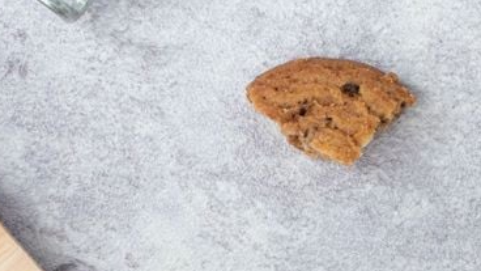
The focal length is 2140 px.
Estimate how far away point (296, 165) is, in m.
0.508
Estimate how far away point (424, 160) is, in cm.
50.9
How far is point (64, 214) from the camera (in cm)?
50.7
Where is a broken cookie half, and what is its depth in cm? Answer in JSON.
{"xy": [330, 105], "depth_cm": 49.7}
